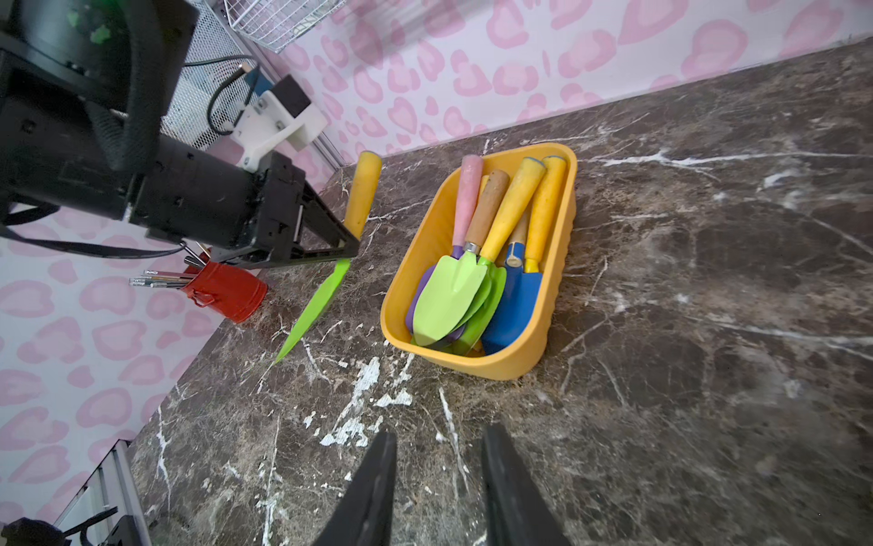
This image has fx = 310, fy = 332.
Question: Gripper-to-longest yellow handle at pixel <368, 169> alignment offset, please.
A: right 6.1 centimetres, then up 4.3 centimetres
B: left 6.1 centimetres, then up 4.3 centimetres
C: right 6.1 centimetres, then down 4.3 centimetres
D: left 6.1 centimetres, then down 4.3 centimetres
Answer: B

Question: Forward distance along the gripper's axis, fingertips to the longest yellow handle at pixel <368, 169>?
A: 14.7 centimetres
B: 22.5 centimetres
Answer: B

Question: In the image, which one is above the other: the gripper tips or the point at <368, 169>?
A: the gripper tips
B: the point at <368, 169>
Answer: B

